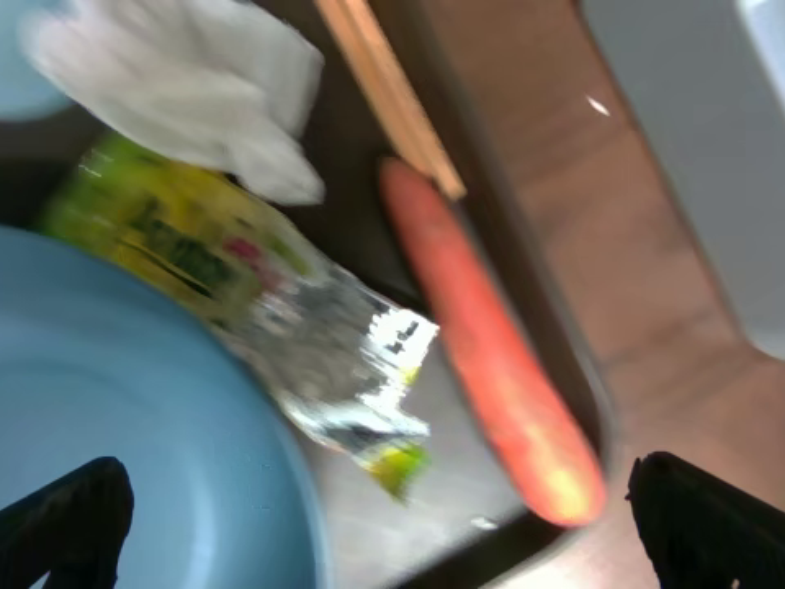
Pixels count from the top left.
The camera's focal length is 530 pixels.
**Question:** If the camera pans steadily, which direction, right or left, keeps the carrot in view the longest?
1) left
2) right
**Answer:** 2

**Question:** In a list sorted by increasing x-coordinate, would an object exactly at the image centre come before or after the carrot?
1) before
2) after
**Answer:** 1

